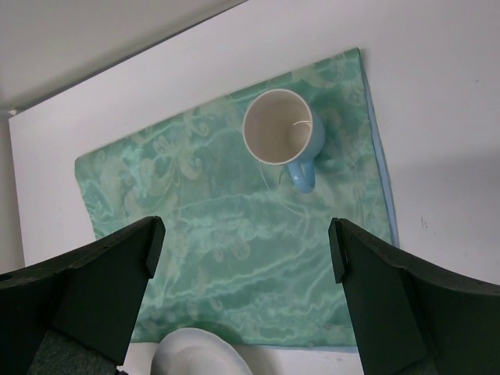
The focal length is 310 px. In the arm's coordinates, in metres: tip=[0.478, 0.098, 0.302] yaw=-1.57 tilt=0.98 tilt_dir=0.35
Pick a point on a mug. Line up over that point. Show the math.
Mug: at (282, 129)
Where the gripper would land: (352, 205)
Gap right in the picture: about -0.086 m
Gap up in the picture: about 0.102 m
Picture right, in the arm's axes = (cos(yaw), sin(yaw)) = (cos(-1.57), sin(-1.57)) = (0.001, -1.000)
Picture up, in the arm's axes = (-sin(yaw), cos(yaw)) = (1.000, 0.001)
Move = gap right * picture right + gap up * picture up = -0.086 * (0.001, -1.000) + 0.102 * (1.000, 0.001) = (0.102, 0.086) m
Target = tip + move = (0.478, 0.098) + (0.102, 0.086) = (0.580, 0.184) m
Length of the move = sqrt(0.102^2 + 0.086^2) = 0.133 m
Lined up already (within 0.02 m)? 0.133 >= 0.02, so no
